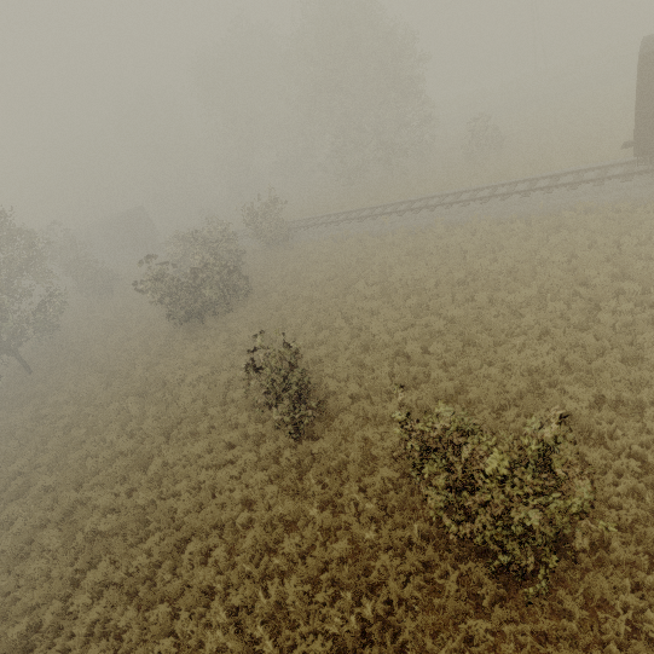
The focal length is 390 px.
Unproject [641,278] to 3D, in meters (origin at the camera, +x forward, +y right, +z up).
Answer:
(12.09, 9.91, 1.50)

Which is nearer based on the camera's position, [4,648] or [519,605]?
[519,605]

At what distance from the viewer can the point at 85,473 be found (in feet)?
48.5

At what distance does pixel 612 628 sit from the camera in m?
6.10

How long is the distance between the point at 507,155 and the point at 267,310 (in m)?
20.4

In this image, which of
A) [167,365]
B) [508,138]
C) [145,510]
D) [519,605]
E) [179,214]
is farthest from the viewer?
[179,214]

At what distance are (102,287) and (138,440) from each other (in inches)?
1098

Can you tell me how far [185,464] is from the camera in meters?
13.4

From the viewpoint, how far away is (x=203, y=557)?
1000 centimetres

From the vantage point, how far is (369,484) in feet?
31.9

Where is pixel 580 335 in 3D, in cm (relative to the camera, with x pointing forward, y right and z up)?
(1122, 746, -27)

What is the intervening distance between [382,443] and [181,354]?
44.7ft

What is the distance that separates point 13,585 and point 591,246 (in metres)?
23.1

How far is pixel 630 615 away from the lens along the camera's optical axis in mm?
5981

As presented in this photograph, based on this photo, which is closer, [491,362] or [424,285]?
[491,362]

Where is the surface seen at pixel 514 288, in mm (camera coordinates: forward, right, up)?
(14305, 6962, 1409)

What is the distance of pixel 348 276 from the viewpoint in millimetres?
21028

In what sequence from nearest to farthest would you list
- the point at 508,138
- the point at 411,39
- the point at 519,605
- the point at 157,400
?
the point at 519,605, the point at 157,400, the point at 411,39, the point at 508,138

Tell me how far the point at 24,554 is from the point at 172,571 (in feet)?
21.5
